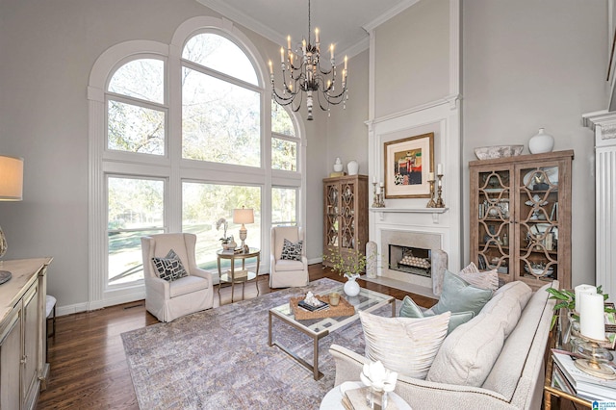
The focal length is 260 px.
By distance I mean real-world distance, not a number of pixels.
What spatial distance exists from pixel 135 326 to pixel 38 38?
361 centimetres

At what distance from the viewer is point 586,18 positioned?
3.21 m

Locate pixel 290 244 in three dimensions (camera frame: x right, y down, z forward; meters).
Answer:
(-0.31, 0.70, 4.61)

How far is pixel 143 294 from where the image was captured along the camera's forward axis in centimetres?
389

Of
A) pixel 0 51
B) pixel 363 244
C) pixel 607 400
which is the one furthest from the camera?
pixel 363 244

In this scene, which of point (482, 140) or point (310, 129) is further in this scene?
point (310, 129)

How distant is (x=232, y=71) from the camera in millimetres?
4926

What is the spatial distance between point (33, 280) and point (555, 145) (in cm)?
542

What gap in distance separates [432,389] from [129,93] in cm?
477

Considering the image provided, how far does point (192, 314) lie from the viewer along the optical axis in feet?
10.8

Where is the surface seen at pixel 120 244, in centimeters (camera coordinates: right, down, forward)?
(-268, 57, 378)

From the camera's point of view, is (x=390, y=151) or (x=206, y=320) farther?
(x=390, y=151)

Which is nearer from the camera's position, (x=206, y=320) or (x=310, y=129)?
(x=206, y=320)

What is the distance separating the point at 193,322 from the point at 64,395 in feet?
4.02

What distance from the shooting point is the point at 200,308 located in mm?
3387

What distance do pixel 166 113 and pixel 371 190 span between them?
12.5 ft

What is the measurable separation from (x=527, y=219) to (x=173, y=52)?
223 inches

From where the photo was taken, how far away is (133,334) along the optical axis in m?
2.82

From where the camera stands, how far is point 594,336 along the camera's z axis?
1.13 metres

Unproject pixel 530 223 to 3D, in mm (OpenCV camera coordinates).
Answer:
(2921, 246, 3453)

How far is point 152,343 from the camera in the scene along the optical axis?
8.69ft

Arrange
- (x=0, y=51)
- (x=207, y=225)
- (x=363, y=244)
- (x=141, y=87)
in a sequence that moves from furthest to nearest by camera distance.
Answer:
1. (x=363, y=244)
2. (x=207, y=225)
3. (x=141, y=87)
4. (x=0, y=51)

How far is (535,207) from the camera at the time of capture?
338 centimetres
